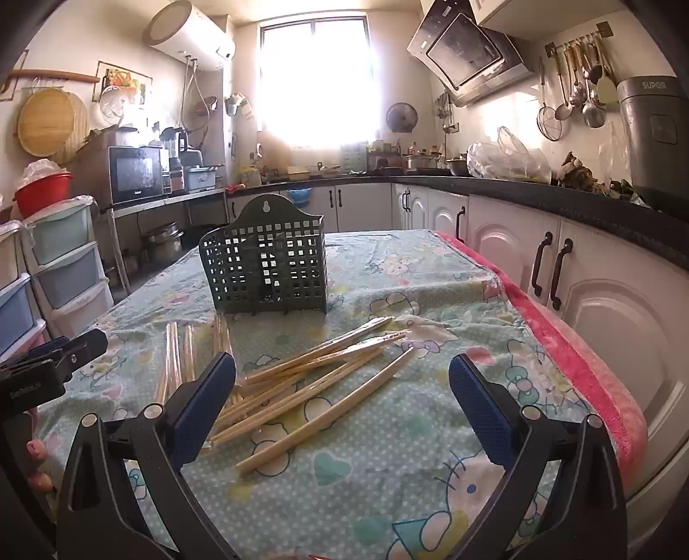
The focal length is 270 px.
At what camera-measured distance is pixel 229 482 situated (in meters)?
0.132

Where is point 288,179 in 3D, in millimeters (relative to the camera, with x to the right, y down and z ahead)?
(-472, -905, 2140)

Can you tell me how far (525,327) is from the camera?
0.898ft

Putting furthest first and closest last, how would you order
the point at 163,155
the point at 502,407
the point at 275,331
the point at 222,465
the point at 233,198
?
the point at 233,198 → the point at 163,155 → the point at 275,331 → the point at 222,465 → the point at 502,407

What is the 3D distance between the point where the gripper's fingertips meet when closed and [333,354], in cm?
13.3

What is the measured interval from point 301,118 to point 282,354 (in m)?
2.501

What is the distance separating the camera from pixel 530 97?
2.492 ft

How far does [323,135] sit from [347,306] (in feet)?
7.603

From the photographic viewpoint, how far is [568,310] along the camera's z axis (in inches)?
12.59

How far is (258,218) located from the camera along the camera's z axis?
1.265ft

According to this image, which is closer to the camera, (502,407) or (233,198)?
(502,407)

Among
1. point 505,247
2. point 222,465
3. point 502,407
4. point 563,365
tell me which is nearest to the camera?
point 502,407

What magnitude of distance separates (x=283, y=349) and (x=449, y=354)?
17.9cm

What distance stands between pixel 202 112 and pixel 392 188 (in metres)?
1.702

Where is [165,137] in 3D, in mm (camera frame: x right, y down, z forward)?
(-1032, -851, 1102)

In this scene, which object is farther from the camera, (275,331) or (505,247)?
(505,247)

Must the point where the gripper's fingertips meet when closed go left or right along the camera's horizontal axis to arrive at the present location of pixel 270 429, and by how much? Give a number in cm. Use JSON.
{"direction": "left", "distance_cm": 5.8}

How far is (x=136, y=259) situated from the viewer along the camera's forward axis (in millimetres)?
1078

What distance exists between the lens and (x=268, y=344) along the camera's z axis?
0.293m

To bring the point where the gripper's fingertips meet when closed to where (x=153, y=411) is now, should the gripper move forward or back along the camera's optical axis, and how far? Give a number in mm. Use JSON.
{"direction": "back", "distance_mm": 71}

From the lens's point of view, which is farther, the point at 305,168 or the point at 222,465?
the point at 305,168

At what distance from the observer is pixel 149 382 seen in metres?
0.219

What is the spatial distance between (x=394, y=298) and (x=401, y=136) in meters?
2.253

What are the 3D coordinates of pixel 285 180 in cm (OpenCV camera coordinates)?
(-49.7, -89.8, 215.0)

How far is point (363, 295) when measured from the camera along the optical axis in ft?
1.249

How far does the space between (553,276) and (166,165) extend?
1626 mm

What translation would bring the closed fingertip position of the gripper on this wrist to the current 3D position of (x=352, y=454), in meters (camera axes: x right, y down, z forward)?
(0.006, 0.083, 0.028)
